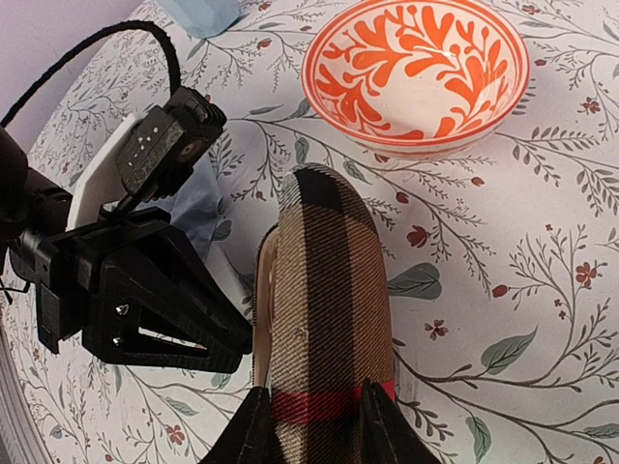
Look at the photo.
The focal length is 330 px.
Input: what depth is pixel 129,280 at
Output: Looks like 13 centimeters.
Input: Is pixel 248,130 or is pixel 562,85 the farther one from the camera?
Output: I think pixel 248,130.
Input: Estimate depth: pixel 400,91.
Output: About 19 centimeters from the camera.
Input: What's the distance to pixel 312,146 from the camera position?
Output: Around 21 centimeters.
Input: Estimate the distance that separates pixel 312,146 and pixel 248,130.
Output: It's about 6 centimeters.
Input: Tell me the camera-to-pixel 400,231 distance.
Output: Close to 17 centimeters.
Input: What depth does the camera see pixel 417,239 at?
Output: Roughly 17 centimeters.
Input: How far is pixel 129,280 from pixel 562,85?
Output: It's about 28 centimeters.
